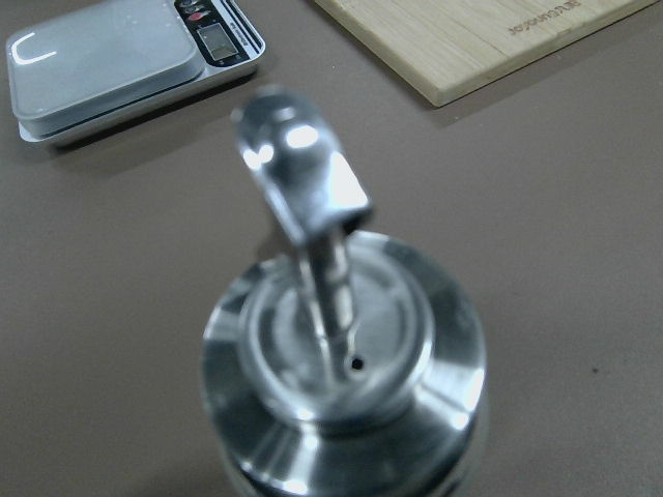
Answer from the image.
Q1. Between pixel (404,463) and pixel (225,207), which is at greater depth?
A1. Pixel (225,207).

Q2. Between pixel (559,142) and pixel (291,150), which is at greater depth?
A2. Pixel (559,142).

Q3. Between pixel (276,61) and pixel (117,95), which is at greater depth?
A3. Pixel (276,61).

